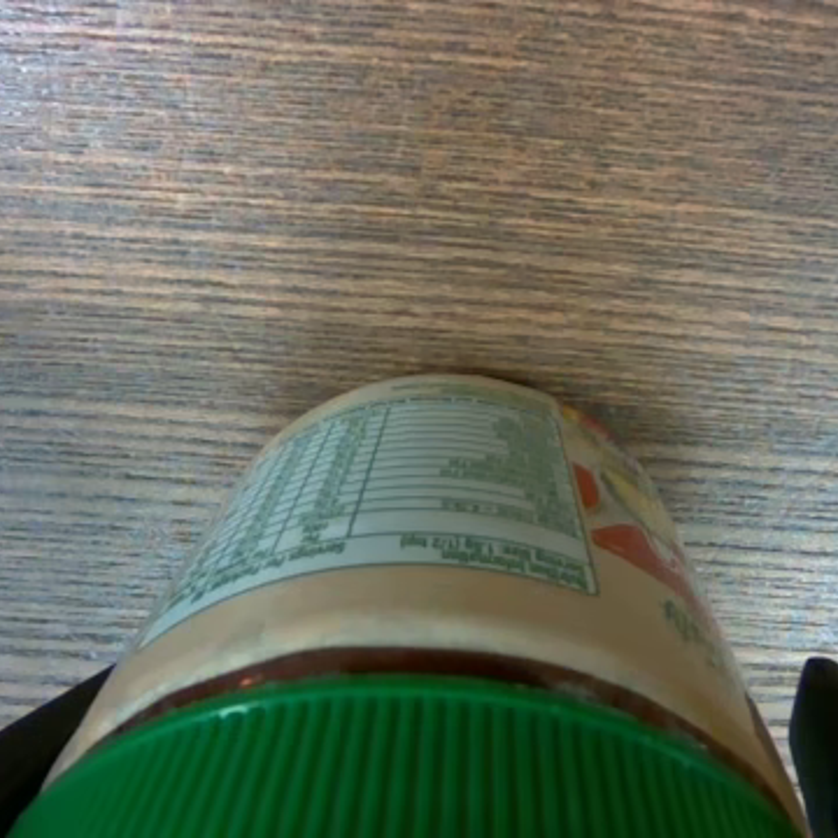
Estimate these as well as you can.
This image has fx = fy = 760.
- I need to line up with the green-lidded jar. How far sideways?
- 0.4 centimetres left
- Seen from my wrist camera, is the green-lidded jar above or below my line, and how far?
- 3.0 centimetres up
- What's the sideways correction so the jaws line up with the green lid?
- 0.8 centimetres left
